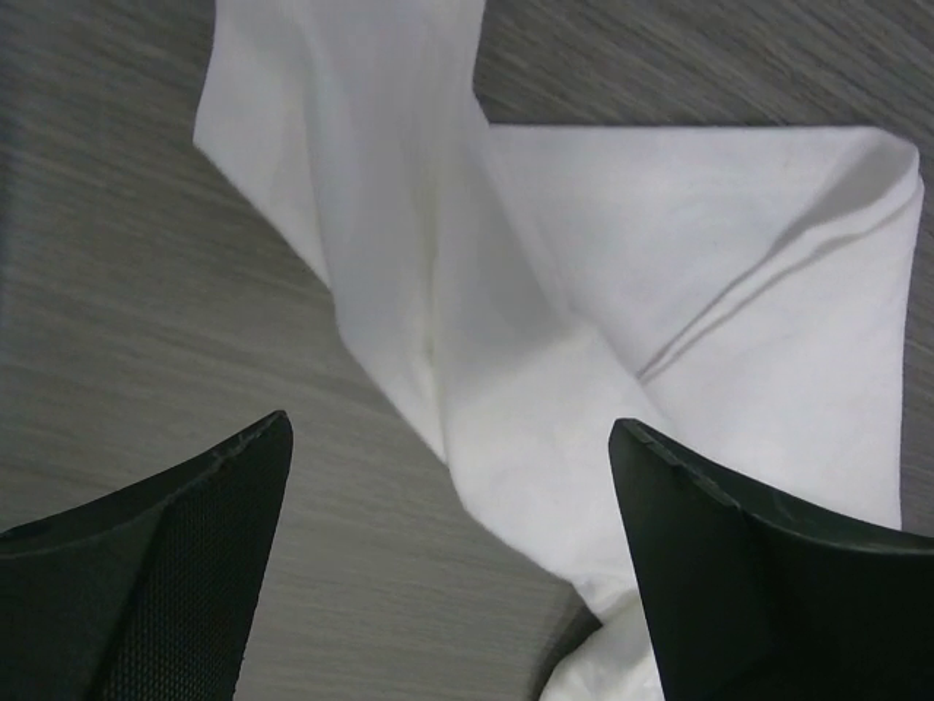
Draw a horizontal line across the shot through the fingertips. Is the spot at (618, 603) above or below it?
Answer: below
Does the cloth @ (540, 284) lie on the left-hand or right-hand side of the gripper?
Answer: right
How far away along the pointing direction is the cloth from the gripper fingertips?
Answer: around 6.4 centimetres
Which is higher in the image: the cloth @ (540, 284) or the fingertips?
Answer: the cloth @ (540, 284)
